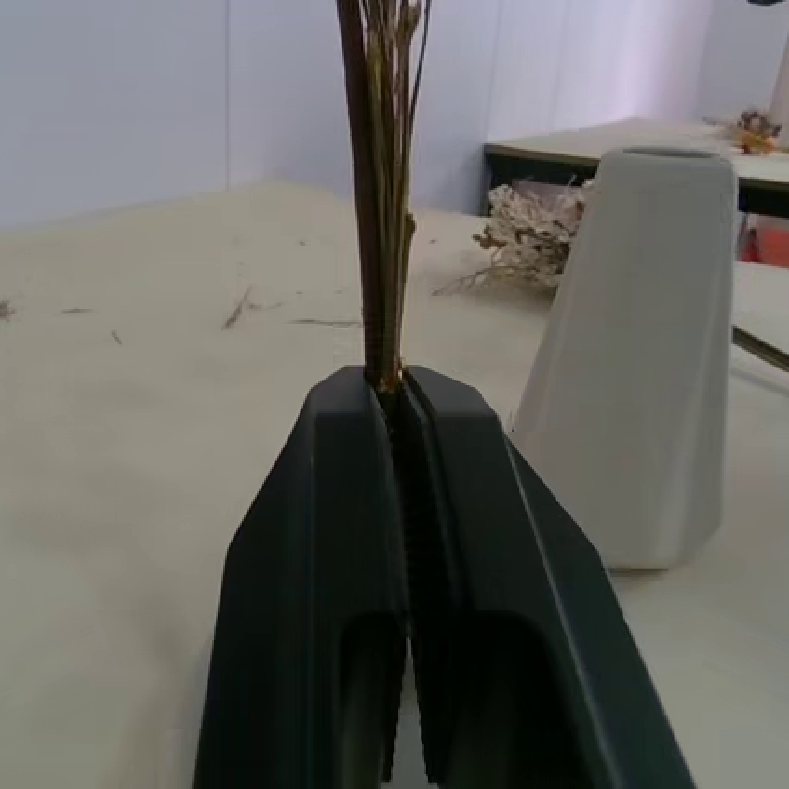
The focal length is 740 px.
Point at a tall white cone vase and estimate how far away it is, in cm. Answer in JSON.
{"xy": [620, 421], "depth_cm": 24.0}
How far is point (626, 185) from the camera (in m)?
0.230
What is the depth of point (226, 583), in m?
0.064
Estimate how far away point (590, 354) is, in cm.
24.3
